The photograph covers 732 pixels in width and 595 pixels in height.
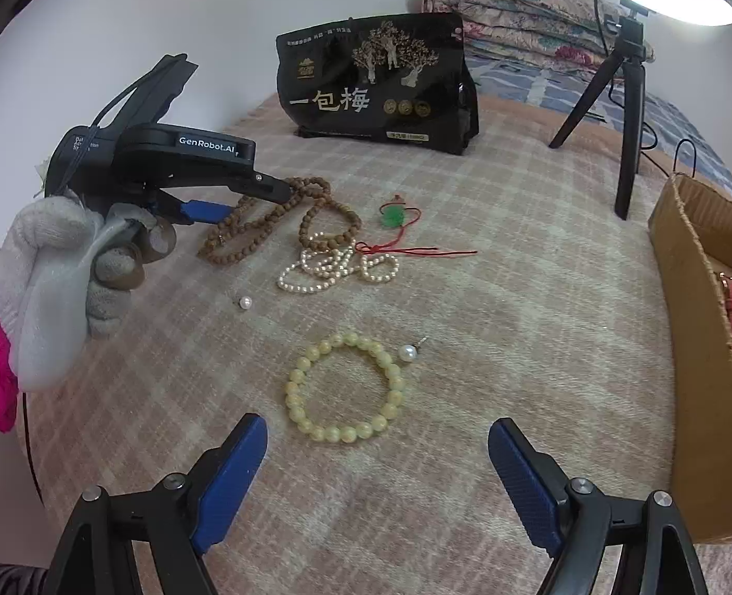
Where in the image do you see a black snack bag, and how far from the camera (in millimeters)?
[377, 85], 286 millimeters

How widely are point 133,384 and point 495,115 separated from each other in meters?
0.49

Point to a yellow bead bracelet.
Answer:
(343, 389)

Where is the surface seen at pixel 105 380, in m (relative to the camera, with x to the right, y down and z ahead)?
(-0.213, 0.061, 0.189)

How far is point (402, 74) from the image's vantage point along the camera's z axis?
26.3 cm

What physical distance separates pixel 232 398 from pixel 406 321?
10.8cm

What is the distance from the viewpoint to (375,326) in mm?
178

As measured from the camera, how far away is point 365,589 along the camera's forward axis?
94mm

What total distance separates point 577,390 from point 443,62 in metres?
0.29

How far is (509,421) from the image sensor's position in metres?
0.10

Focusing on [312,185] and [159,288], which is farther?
[312,185]

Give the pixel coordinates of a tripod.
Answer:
(633, 106)

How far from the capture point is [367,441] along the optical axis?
0.453 feet

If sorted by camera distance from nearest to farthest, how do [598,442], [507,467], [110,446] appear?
[507,467] → [598,442] → [110,446]

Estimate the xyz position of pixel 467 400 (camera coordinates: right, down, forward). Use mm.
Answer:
(49, 49, 142)

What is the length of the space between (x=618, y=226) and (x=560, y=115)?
0.926ft

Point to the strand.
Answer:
(268, 223)

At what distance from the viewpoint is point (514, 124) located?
338 mm

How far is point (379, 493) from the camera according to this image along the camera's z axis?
122 mm

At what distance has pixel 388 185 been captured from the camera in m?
0.27

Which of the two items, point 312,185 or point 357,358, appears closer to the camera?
point 357,358

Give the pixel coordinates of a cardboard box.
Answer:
[705, 332]
